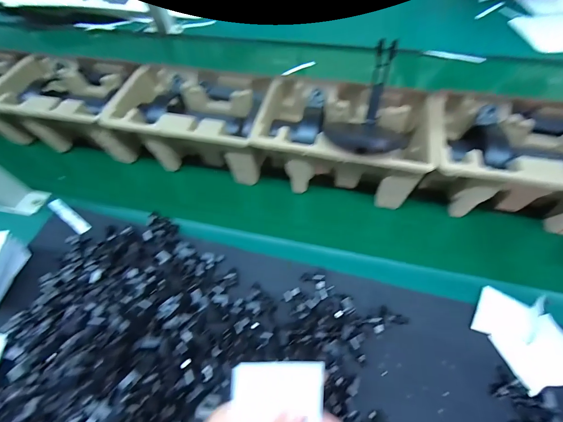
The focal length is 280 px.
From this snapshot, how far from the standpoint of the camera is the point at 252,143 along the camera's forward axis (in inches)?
14.20

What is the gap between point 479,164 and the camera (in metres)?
0.321

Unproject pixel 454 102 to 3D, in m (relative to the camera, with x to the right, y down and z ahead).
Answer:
(0.230, -0.145, 0.380)

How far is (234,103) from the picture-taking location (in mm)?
426

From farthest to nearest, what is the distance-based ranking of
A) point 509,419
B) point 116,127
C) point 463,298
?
point 116,127 > point 463,298 > point 509,419

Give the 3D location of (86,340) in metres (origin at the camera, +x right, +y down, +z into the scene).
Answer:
(-0.201, 0.134, 0.293)

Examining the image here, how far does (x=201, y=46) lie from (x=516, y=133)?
2.359 feet

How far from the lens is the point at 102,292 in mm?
331

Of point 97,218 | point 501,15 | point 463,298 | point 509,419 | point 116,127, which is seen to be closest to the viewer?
point 509,419

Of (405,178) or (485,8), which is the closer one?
(405,178)

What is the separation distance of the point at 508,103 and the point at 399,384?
37.4cm

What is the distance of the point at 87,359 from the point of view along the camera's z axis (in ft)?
0.908

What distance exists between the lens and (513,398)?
0.281 m

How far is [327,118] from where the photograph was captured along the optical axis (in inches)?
16.11

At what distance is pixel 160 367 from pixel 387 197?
34.2cm

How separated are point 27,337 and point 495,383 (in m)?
0.515

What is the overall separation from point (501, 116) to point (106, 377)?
0.557 metres

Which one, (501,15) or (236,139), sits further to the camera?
(501,15)

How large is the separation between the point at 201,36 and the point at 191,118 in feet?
1.566

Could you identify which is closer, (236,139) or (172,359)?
(172,359)

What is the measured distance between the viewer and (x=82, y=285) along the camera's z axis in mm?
338

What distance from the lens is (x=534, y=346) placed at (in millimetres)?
288

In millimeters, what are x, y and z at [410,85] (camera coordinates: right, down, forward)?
(438, -428, 967)
